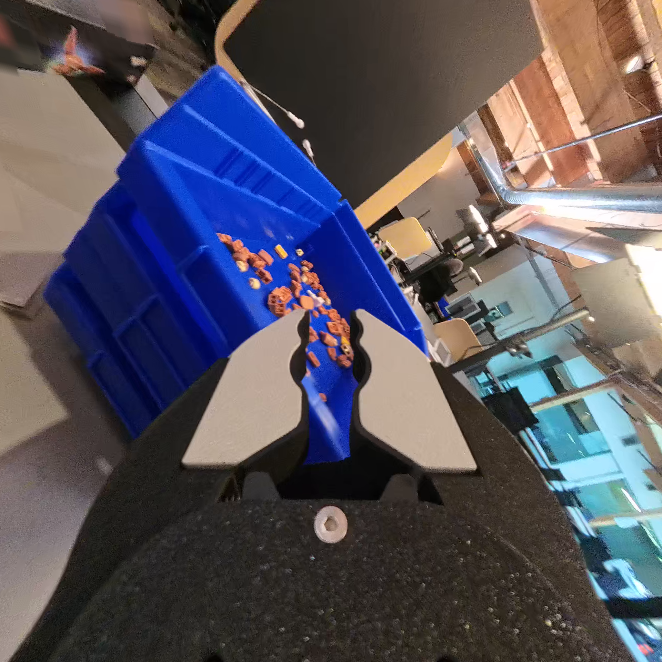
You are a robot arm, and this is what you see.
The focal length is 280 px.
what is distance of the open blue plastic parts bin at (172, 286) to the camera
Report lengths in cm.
Approximately 17.2 cm.
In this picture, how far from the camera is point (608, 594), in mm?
Roughly 3274 mm from the viewpoint.
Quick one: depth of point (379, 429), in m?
It's 0.072 m away.
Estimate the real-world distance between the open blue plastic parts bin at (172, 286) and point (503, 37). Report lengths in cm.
Straight line: 61.8 cm.
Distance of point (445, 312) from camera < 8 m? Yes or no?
Yes.
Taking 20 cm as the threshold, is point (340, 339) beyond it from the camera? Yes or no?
Yes.
